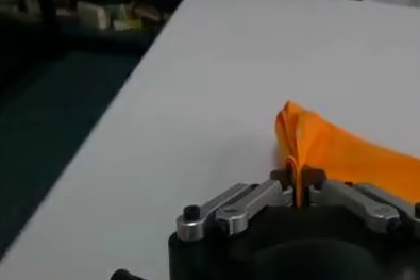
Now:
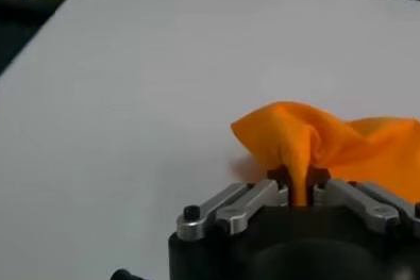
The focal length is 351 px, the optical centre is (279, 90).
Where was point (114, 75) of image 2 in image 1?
[207, 94]
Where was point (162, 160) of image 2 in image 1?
[255, 171]
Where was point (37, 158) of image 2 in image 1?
[150, 165]
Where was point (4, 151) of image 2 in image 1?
[124, 159]
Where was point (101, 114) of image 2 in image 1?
[199, 128]
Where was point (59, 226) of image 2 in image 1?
[172, 225]
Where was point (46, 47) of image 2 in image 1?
[150, 70]
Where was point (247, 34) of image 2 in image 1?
[324, 55]
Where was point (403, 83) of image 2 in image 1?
out of view
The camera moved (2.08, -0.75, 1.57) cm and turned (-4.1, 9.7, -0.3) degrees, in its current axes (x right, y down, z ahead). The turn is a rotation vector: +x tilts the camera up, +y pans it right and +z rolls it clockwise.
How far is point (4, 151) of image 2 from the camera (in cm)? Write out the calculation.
In image 1: (124, 159)
Lens distortion: small
Without the rotation = (124, 159) rotated by (4.1, -9.7, 0.3) degrees = (49, 137)
Disparity in x = 49 - 4 = 45 px
Pixels from centre = 49 - 279 = -230 px
Depth = (focal length * move right - pixels from centre * move ahead) / disparity = (351 * 2.08 - (-230) * 1.57) / 45 = (730.08 - (-361.1)) / 45 = 1091.18 / 45 = 24.2 cm
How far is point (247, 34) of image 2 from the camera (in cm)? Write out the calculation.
In image 1: (324, 55)
Lens distortion: small
Without the rotation = (324, 55) rotated by (4.1, -9.7, 0.3) degrees = (265, 30)
Disparity in x = 265 - 247 = 18 px
Pixels from centre = 265 - 279 = -14 px
Depth = (focal length * move right - pixels from centre * move ahead) / disparity = (351 * 2.08 - (-14) * 1.57) / 18 = (730.08 - (-21.98)) / 18 = 752.06 / 18 = 41.8 cm
